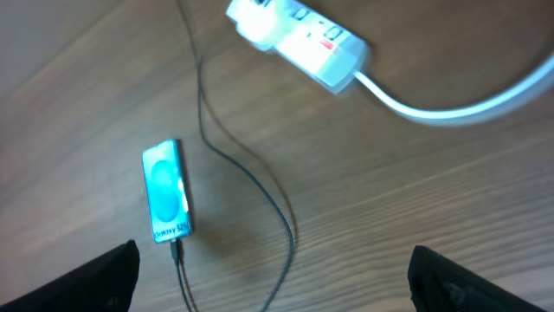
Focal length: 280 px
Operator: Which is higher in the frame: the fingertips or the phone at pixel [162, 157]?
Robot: the phone at pixel [162, 157]
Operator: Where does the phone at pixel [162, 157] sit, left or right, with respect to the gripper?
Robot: left
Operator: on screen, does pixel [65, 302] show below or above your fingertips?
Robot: below
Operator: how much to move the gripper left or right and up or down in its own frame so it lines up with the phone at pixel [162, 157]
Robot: 0.172 metres to the left; 0.109 metres down
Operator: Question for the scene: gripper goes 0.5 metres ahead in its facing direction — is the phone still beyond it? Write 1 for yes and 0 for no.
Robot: 0
